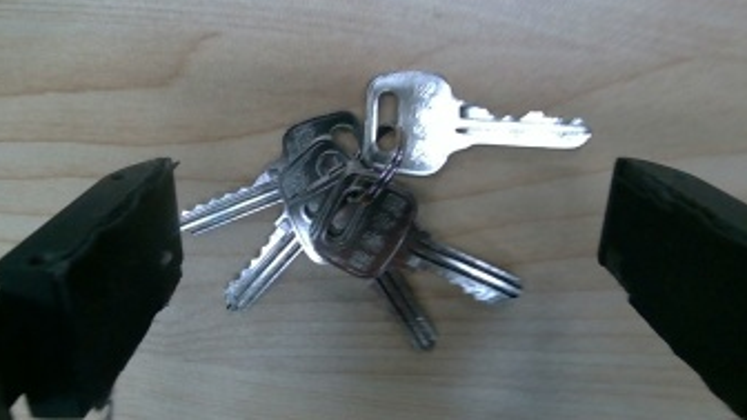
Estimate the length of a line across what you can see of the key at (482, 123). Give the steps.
Physical span ~ 5.1 cm
Opposite edges: (365, 123), (583, 123)
Span in pixels = 583 - 365 = 218 px
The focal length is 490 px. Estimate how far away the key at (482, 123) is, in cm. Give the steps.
Distance from the camera = focal length * physical span / span in pixels = 490 * 5.1 / 218 = 11.5 cm
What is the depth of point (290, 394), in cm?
12.7
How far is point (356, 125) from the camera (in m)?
0.12
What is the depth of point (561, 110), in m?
0.11
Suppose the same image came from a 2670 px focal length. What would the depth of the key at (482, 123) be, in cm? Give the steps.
Distance from the camera = focal length * physical span / span in pixels = 2670 * 5.1 / 218 = 62.5 cm
